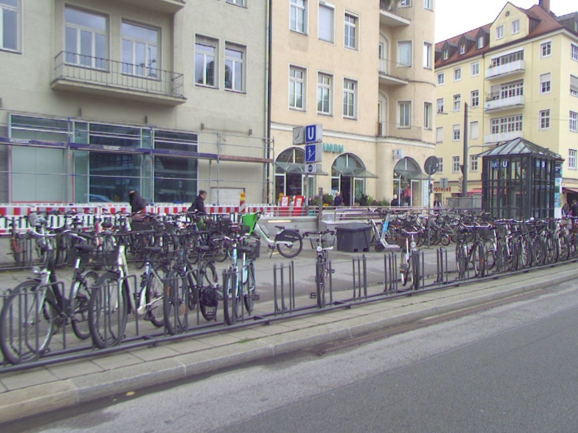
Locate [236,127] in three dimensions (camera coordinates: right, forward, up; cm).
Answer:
(-248, 2311, 409)

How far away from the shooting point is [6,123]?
1701 cm

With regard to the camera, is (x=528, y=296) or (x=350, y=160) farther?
(x=350, y=160)

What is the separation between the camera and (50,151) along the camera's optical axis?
1883cm

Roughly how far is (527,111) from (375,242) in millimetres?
40889

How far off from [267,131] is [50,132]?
976 centimetres

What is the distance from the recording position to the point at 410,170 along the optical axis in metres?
30.0

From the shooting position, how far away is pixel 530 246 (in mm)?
10433

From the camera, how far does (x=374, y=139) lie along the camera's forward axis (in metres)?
29.1

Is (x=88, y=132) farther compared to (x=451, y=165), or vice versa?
(x=451, y=165)

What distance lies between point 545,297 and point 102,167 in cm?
1586

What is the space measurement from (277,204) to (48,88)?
10487 mm

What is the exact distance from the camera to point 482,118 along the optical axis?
53850 millimetres

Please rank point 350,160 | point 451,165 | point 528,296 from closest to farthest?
point 528,296 → point 350,160 → point 451,165

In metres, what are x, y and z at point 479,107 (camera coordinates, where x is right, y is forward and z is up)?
(21.52, 54.29, 11.89)

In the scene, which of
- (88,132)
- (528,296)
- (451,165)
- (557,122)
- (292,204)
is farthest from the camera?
(451,165)

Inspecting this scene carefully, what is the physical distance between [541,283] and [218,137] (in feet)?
54.0

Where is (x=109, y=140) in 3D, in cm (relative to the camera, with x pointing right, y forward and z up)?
(-704, 1921, 288)

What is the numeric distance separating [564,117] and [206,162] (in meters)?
38.9

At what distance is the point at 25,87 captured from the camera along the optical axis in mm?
17579

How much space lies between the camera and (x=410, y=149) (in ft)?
99.6

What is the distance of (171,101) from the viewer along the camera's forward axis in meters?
20.5

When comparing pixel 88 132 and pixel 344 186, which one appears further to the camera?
pixel 344 186
